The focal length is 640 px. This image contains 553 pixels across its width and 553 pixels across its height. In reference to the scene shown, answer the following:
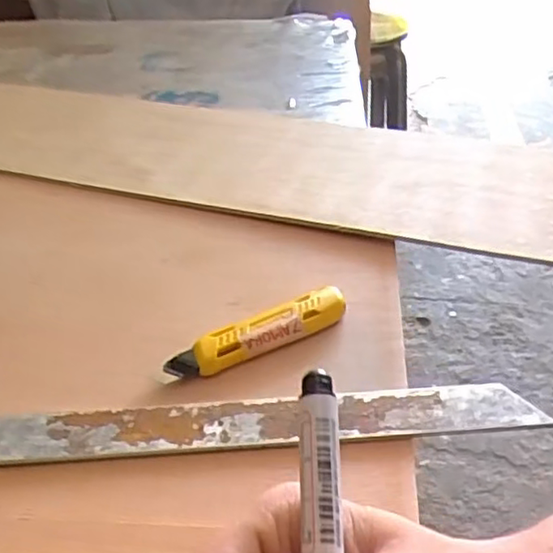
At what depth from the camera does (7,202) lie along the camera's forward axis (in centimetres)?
63.6

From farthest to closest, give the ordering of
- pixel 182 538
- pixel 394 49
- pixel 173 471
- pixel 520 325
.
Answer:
pixel 394 49 → pixel 520 325 → pixel 173 471 → pixel 182 538

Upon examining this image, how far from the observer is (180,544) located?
1.129 ft

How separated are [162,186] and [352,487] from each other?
379 millimetres

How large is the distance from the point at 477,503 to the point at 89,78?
1050 millimetres

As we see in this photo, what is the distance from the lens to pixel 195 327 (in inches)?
19.39

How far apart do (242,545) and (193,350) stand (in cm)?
29.2

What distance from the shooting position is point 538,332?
1656mm

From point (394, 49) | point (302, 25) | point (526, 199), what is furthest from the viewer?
point (394, 49)

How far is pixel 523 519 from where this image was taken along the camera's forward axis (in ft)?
4.079

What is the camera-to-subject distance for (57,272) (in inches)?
21.44

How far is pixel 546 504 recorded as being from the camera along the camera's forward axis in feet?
4.108

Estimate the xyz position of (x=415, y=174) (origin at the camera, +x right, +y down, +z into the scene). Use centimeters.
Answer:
(14.2, -10.4, 65.3)

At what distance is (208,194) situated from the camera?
627 millimetres

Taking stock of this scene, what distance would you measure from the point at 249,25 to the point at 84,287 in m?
0.750

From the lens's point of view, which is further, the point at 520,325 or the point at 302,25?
the point at 520,325

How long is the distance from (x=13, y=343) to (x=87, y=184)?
23.3 cm

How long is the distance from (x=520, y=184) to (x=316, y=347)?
0.306 meters

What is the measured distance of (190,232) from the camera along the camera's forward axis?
60.2 centimetres

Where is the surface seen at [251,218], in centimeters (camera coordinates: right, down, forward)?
(-2.4, -5.5, 61.1)

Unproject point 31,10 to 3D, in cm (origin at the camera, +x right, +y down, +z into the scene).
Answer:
(-75.1, -81.6, 197.2)

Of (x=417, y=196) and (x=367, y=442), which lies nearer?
(x=367, y=442)
